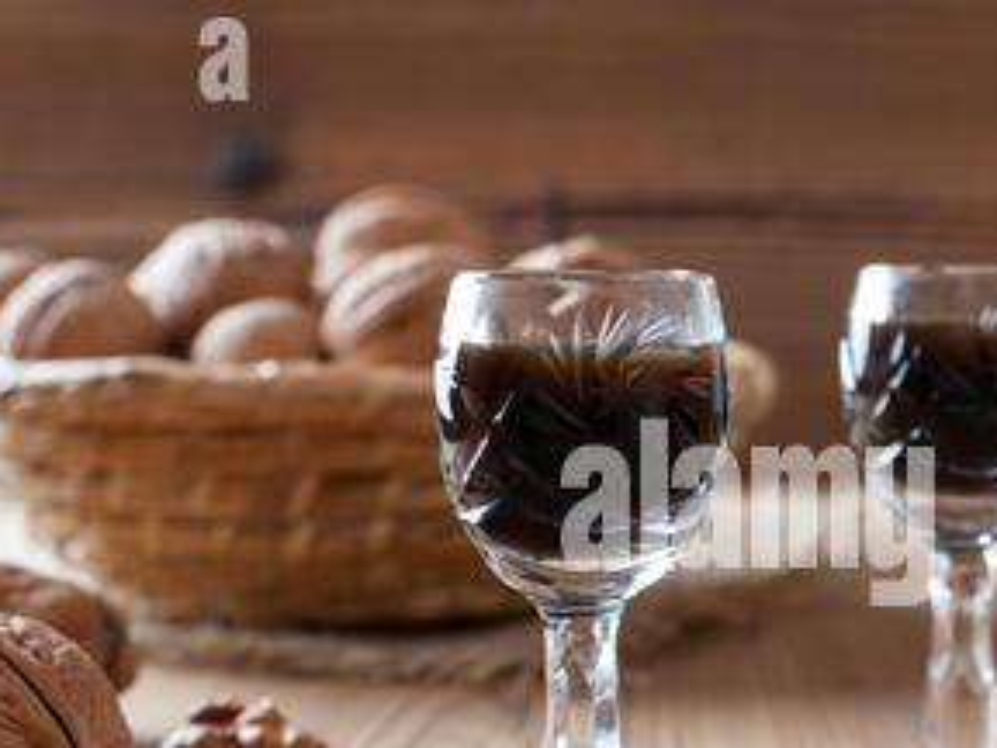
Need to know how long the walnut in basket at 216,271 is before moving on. 0.033 m.
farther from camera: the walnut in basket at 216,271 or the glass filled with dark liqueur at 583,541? The walnut in basket.
